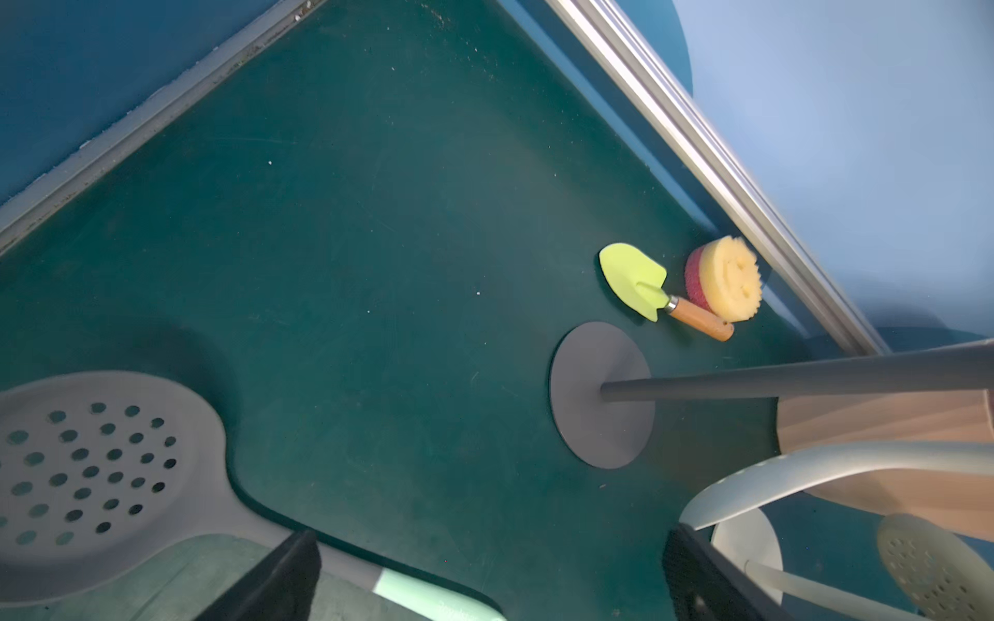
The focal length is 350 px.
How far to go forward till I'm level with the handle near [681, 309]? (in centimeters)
30.1

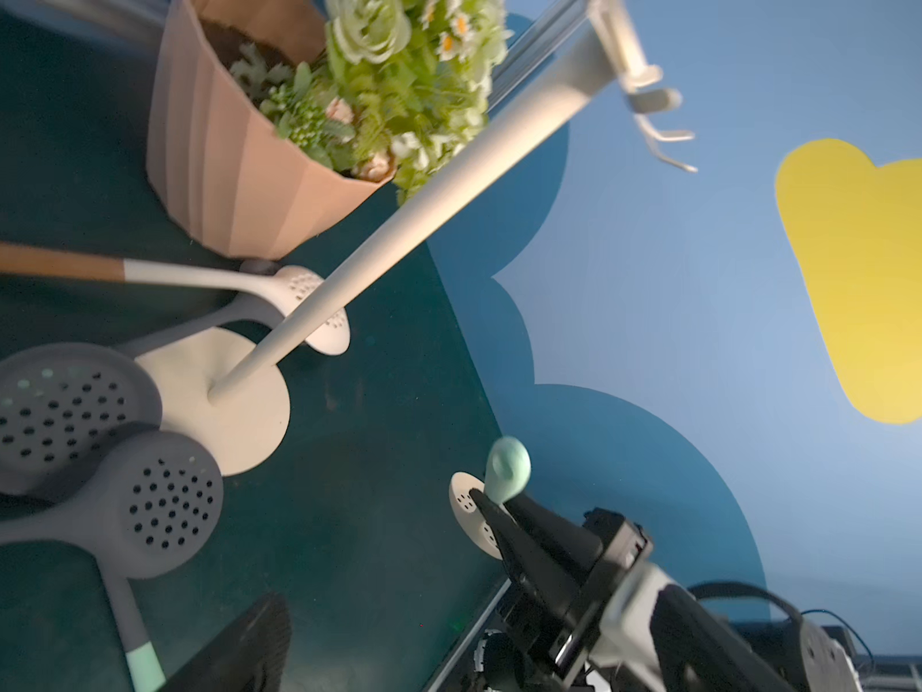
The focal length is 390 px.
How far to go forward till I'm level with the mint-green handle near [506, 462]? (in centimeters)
12.2

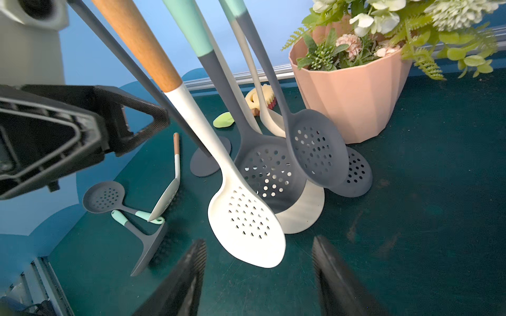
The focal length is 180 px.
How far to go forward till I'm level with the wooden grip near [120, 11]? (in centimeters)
6.3

